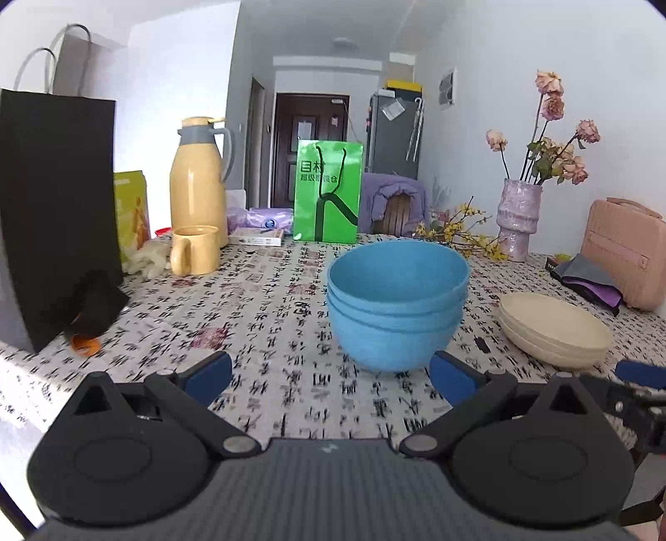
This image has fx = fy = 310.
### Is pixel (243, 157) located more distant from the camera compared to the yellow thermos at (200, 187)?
Yes

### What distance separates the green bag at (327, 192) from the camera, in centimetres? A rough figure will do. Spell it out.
Seventy-nine centimetres

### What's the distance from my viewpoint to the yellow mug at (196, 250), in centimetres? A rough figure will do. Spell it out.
Fifty-three centimetres

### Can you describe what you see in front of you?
A table with a patterned cloth holds stacked bowls, plates, a thermos, a mug, bags and a vase of flowers, with a door in the background.

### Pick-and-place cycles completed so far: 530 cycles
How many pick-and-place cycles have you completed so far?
I have completed 530 cycles so far.

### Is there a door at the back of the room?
Yes, a dark one.

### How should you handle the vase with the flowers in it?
Gently, keeping it upright.

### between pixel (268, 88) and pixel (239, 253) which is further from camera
Pixel (268, 88)

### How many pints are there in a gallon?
There are eight pints in a gallon.

